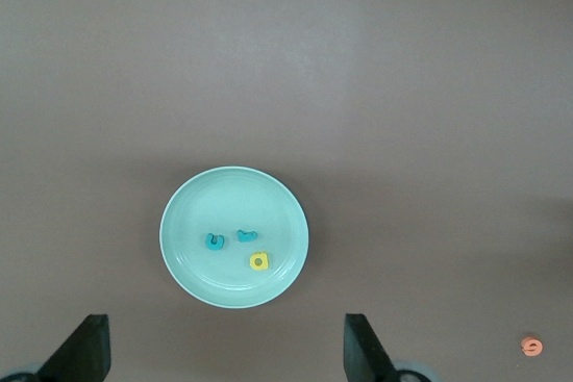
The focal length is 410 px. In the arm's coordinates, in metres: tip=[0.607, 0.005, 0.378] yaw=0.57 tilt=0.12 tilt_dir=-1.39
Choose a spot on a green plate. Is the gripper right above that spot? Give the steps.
Green plate: at (223, 200)
Spot straight below the gripper: (258, 160)
Error right in the image ≈ -0.048 m
Error up in the image ≈ -0.053 m
Image right, in the arm's axes = (cos(yaw), sin(yaw)) = (cos(0.57), sin(0.57)) = (0.842, 0.540)
Image up, in the arm's axes = (-sin(yaw), cos(yaw)) = (-0.540, 0.842)
Move = error right × image right + error up × image up = -0.048 × (0.842, 0.540) + (-0.053) × (-0.540, 0.842) = (-0.012, -0.071) m
Goal = tip + move = (0.607, 0.005) + (-0.012, -0.071) = (0.595, -0.066) m
Length of the move = √((-0.012)² + (-0.071)²) = 0.072 m
Lined up (within 0.02 m)? 0.072 ≥ 0.02, so no
